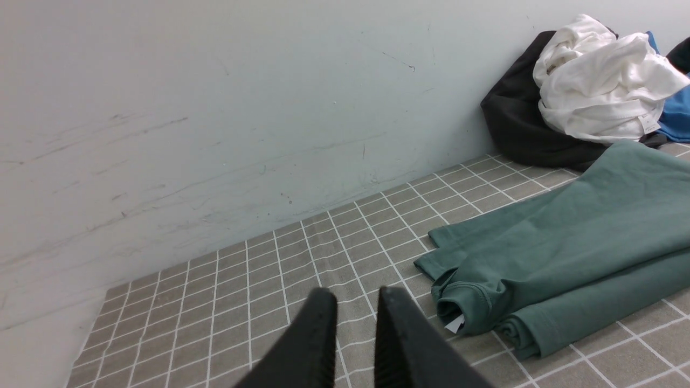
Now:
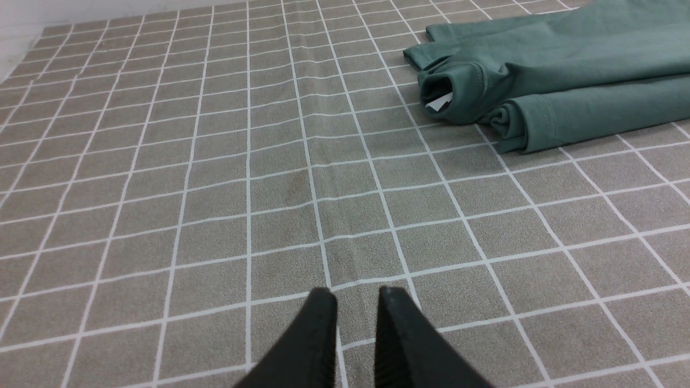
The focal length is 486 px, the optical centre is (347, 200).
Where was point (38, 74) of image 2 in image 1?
[107, 341]
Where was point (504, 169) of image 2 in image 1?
[527, 377]
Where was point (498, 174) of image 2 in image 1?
[523, 384]
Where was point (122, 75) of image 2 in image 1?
[179, 330]
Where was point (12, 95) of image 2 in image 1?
[88, 370]
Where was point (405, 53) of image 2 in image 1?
[415, 263]
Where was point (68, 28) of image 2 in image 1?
[126, 287]
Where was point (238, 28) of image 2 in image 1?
[270, 260]
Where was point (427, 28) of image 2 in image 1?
[428, 232]
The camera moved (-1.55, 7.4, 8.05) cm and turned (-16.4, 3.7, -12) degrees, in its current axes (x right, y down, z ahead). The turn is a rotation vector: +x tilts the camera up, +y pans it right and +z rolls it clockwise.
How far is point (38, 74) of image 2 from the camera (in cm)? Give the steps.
Match in image 1: (107, 341)
Lens distortion: small
Corrected for the turn = (107, 341) rotated by (16.4, -3.7, 12) degrees = (64, 145)
Disparity in y = 145 - 74 = 71 px
Pixels from centre = 145 - 200 = -55 px
Depth = (focal length * move down - pixels from centre * move ahead) / disparity = (486 * 7.4 - (-55) * 8.05) / 71 = (3596.4 - (-442.75)) / 71 = 4039.15 / 71 = 56.9 cm
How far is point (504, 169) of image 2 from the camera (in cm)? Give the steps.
Match in image 1: (527, 377)
Lens distortion: small
Corrected for the turn = (527, 377) rotated by (16.4, -3.7, 12) degrees = (458, 257)
Disparity in y = 257 - 169 = 88 px
Pixels from centre = 257 - 200 = 57 px
Depth = (focal length * move down - pixels from centre * move ahead) / disparity = (486 * 7.4 - 57 * 8.05) / 88 = (3596.4 - 458.85) / 88 = 3137.55 / 88 = 35.7 cm
